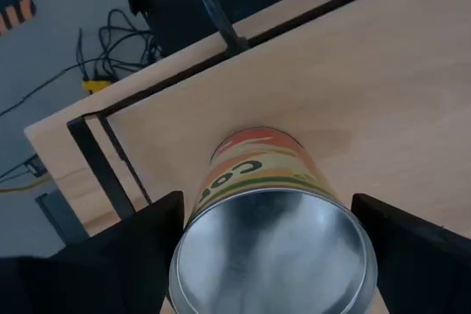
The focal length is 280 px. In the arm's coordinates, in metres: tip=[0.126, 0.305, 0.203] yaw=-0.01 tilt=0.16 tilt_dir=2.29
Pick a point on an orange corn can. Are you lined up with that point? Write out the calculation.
Orange corn can: at (268, 231)
Spot straight below the gripper: (274, 208)
Offset right in the picture: about -0.002 m
Offset up in the picture: about 0.001 m
Picture right, in the arm's axes = (cos(yaw), sin(yaw)) = (cos(-0.01), sin(-0.01)) = (1.000, -0.010)
Picture up, in the arm's axes = (-sin(yaw), cos(yaw)) = (0.010, 1.000)
Move = offset right * picture right + offset up * picture up = -0.002 * (1.000, -0.010) + 0.001 * (0.010, 1.000) = (-0.002, 0.001) m
Goal = tip + move = (0.126, 0.305) + (-0.002, 0.001) = (0.124, 0.306) m
Distance to move = sqrt((-0.002)^2 + 0.001^2) = 0.002 m
Lined up (within 0.02 m)? 0.002 < 0.02, so yes
